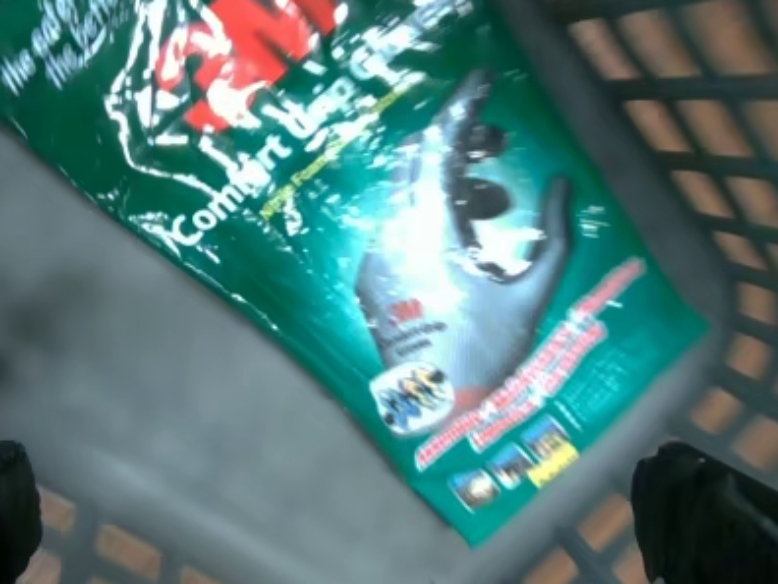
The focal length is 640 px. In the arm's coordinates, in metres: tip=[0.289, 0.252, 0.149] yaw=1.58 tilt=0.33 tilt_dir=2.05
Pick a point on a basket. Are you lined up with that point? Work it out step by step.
Basket: at (739, 24)
Where the gripper would land: (235, 247)
Gap right in the picture ≈ 0.127 m
Gap up in the picture ≈ 0.069 m
Picture right, in the arm's axes = (cos(yaw), sin(yaw)) = (cos(1.58), sin(1.58)) = (-0.009, 1.000)
Picture up, in the arm's axes = (-sin(yaw), cos(yaw)) = (-1.000, -0.009)
Move = gap right × picture right + gap up × picture up = 0.127 × (-0.009, 1.000) + 0.069 × (-1.000, -0.009) = (-0.070, 0.126) m
New position = tip + move = (0.289, 0.252) + (-0.070, 0.126) = (0.219, 0.378) m
Length of the move = √((-0.070)² + 0.126²) = 0.144 m
Lined up (within 0.02 m)? 0.144 ≥ 0.02, so no
